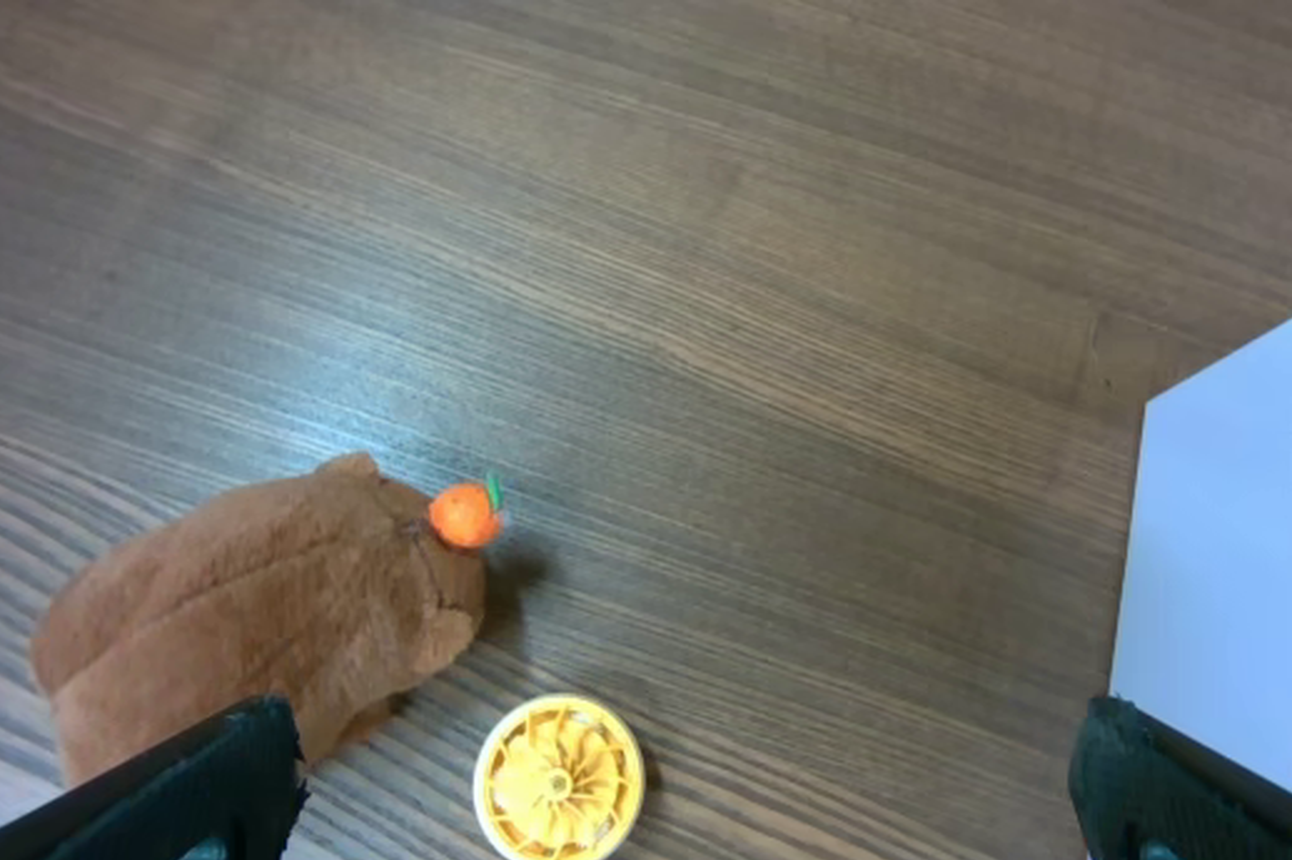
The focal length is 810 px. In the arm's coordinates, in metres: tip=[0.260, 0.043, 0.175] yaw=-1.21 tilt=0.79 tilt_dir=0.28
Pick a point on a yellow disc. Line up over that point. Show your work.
Yellow disc: pixel (557, 781)
Going straight down, the gripper lands at: (640, 731)
Error right in the image ~ -0.025 m
Error up in the image ~ -0.014 m
Image right, in the arm's axes = (cos(yaw), sin(yaw)) = (cos(-1.21), sin(-1.21)) = (0.353, -0.936)
Image up, in the arm's axes = (-sin(yaw), cos(yaw)) = (0.936, 0.353)
Move = error right * image right + error up * image up = -0.025 * (0.353, -0.936) + (-0.014) * (0.936, 0.353) = (-0.022, 0.018) m
New position = tip + move = (0.260, 0.043) + (-0.022, 0.018) = (0.238, 0.061) m
Length of the move = sqrt((-0.022)**2 + 0.018**2) = 0.028 m
Lined up before the move (within 0.02 m)? 0.028 >= 0.02, so no
